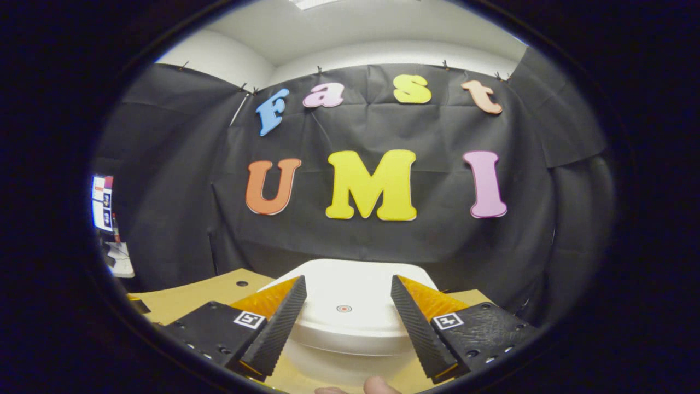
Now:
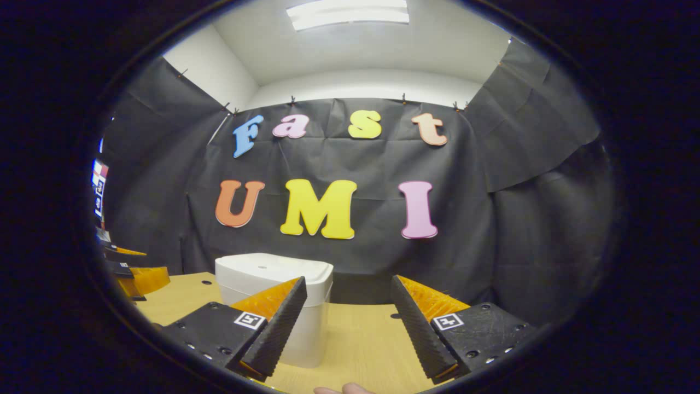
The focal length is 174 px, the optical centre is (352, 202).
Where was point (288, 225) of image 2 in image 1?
[335, 207]
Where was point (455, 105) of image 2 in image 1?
[498, 75]
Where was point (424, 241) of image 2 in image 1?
[492, 221]
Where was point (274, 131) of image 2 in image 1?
[305, 102]
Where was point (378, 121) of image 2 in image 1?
[425, 86]
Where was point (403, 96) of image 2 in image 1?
[445, 63]
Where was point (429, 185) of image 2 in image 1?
[494, 155]
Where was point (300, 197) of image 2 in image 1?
[348, 172]
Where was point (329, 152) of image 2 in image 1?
[375, 119]
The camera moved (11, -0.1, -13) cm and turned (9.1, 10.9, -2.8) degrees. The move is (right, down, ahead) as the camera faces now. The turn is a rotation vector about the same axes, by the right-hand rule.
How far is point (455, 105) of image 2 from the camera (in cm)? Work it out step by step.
Match in image 1: (498, 75)
Lens distortion: too large to triangulate
Depth by eye ≈ 86.0 cm
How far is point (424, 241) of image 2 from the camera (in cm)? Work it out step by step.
Match in image 1: (492, 221)
Lens distortion: too large to triangulate
Depth by eye ≈ 71.4 cm
